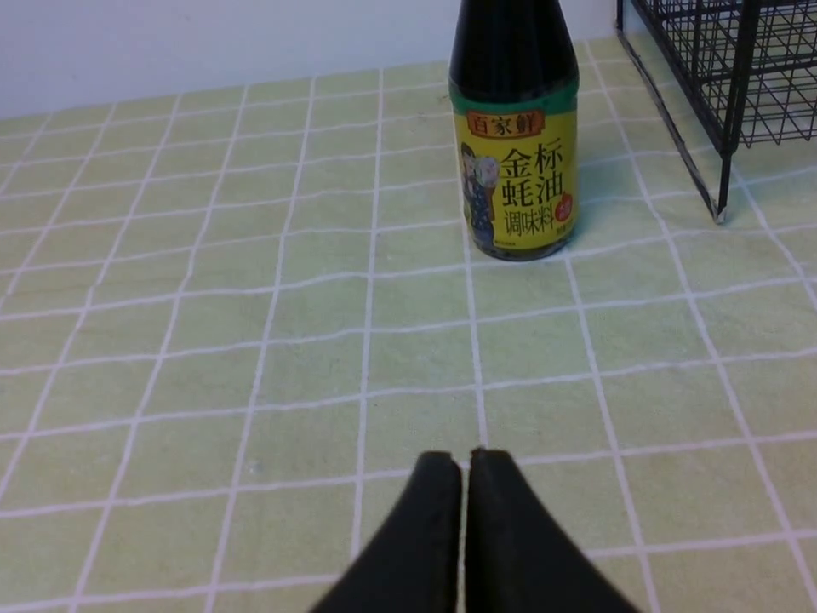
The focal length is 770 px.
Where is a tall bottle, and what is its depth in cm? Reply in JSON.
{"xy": [513, 54], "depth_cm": 30.6}
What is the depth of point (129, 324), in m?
0.37
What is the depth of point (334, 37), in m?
0.54
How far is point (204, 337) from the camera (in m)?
0.36
